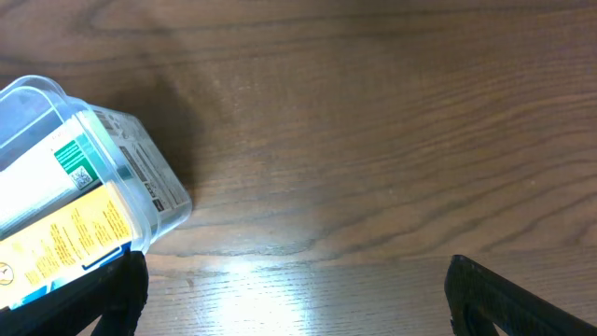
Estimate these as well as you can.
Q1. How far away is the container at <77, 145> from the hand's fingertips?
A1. 17.9 centimeters

